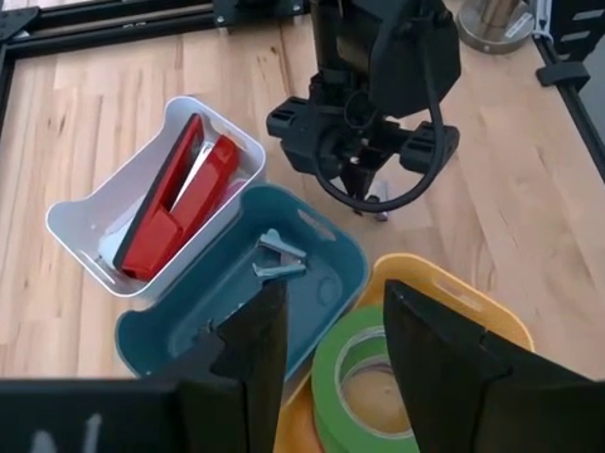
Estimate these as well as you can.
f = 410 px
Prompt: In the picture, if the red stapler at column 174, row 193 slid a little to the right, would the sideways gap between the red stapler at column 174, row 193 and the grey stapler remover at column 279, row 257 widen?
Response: no

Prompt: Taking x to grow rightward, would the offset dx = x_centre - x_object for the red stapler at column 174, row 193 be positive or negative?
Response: positive

